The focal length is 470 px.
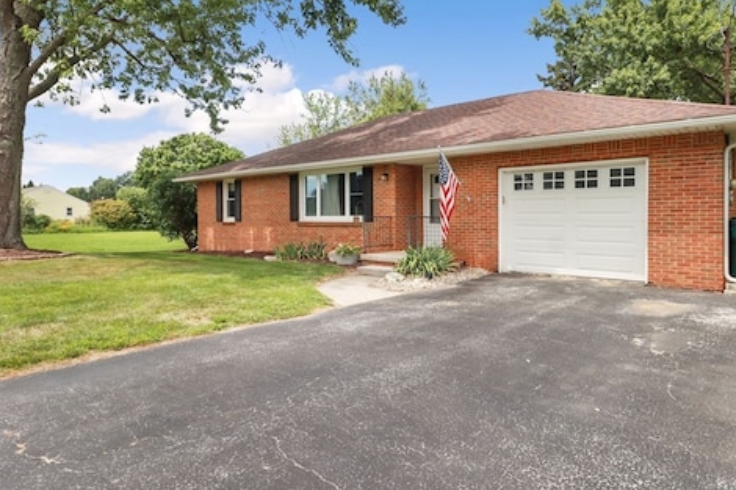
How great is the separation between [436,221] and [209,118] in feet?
29.8

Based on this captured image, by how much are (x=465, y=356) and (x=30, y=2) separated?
12.1 m

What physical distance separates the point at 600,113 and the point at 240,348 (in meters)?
8.04

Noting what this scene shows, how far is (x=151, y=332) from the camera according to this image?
557cm

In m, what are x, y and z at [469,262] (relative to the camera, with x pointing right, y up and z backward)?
(2.23, -0.36, -10.26)

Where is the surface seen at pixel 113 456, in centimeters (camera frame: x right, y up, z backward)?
(-140, -116, -282)

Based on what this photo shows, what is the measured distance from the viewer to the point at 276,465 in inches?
104

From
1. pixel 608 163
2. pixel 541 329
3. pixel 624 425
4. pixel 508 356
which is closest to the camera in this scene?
pixel 624 425

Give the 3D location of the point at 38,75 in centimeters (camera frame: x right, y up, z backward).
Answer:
(-987, 513, -1470)

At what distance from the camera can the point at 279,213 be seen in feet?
47.8

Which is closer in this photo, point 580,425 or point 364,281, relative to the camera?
point 580,425

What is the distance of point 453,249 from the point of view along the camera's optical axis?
1051 cm

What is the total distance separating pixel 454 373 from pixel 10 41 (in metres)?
14.3

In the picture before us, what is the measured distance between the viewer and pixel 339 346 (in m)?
4.86

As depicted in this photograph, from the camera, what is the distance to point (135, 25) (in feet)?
39.8

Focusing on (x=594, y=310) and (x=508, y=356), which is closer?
(x=508, y=356)

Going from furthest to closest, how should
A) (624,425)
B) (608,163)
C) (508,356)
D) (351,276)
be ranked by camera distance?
(351,276) > (608,163) > (508,356) > (624,425)

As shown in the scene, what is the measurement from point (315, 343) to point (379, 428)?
2075 millimetres

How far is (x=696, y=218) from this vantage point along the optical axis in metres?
7.28

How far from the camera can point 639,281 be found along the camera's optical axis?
7980 millimetres

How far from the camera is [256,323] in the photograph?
20.0ft

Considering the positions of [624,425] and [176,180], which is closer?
[624,425]

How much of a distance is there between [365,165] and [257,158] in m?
6.22
